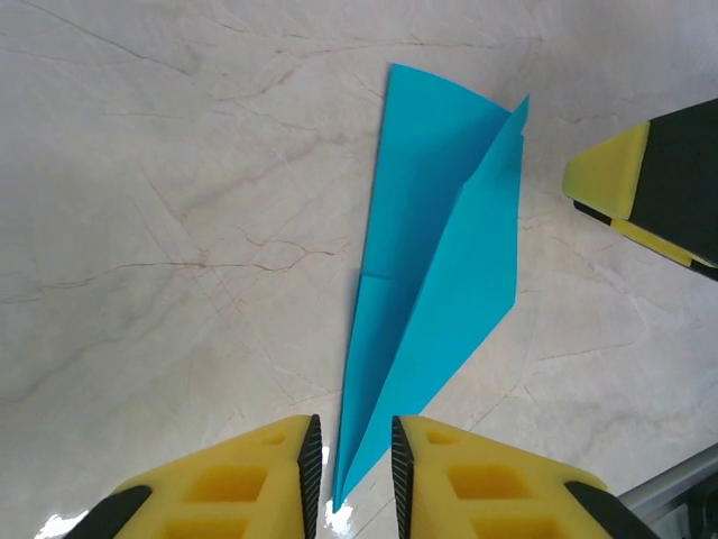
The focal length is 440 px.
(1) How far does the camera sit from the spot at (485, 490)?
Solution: 7.1 centimetres
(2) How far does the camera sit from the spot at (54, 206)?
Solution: 13.1 centimetres
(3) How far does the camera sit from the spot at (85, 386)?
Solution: 13.3 centimetres
